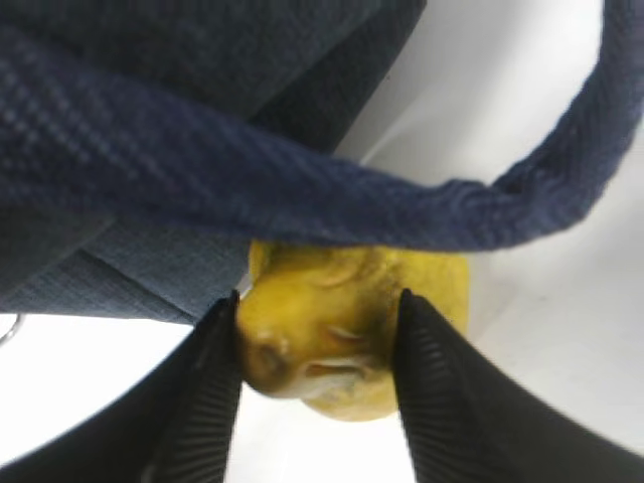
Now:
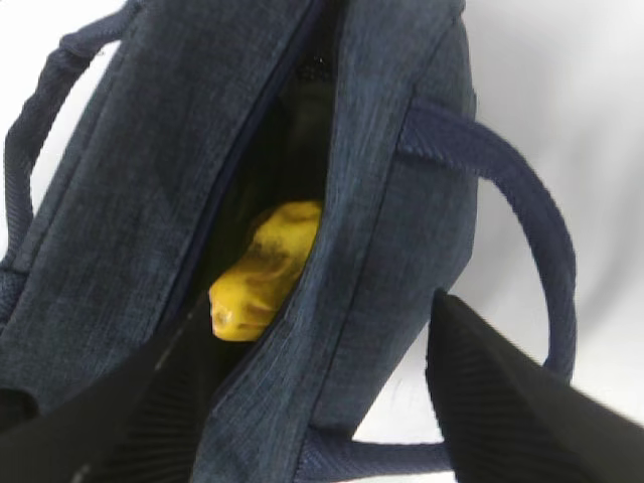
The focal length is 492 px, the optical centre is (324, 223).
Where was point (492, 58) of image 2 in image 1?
out of view
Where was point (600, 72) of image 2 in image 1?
out of view
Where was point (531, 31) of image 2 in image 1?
out of view
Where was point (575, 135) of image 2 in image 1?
out of view
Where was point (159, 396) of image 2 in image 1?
on the gripper
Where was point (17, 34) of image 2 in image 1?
out of view
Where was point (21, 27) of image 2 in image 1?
out of view
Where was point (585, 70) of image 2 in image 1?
out of view
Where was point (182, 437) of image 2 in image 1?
on the gripper
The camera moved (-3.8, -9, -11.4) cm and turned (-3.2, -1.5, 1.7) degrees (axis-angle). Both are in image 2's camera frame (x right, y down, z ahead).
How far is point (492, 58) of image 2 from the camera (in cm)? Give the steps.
In image 1: out of view, so can't triangulate
Depth by eye ≈ 31.7 cm
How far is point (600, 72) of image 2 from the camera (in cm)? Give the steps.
In image 1: out of view, so can't triangulate
Depth by eye ≈ 29.0 cm
